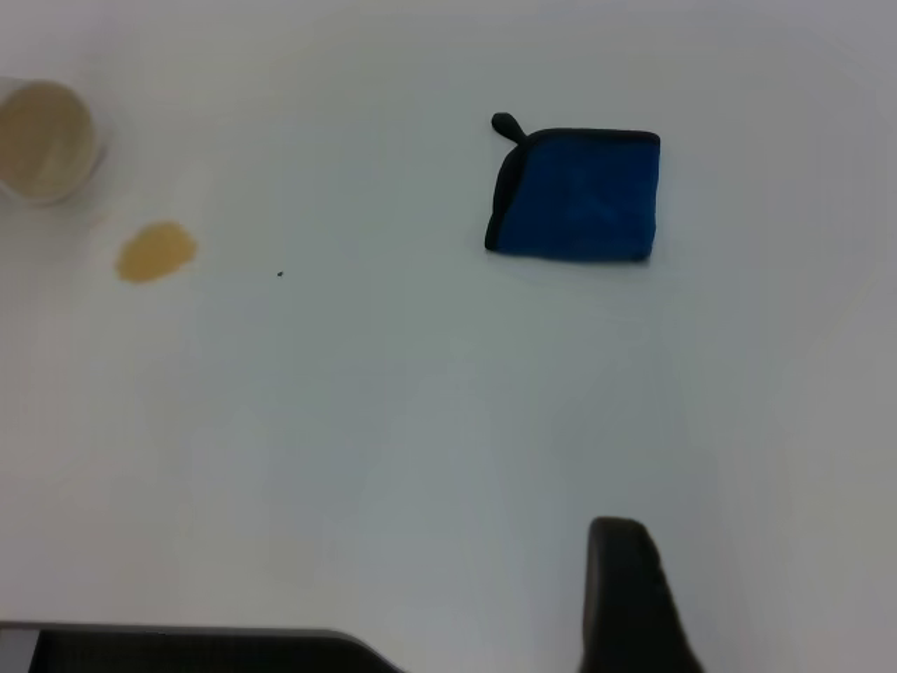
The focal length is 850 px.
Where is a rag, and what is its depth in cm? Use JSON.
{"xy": [578, 196], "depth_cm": 59.5}
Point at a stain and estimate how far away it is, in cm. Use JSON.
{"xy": [156, 253], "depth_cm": 61.7}
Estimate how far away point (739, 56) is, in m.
0.683
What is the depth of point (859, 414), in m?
0.514
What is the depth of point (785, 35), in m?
0.692
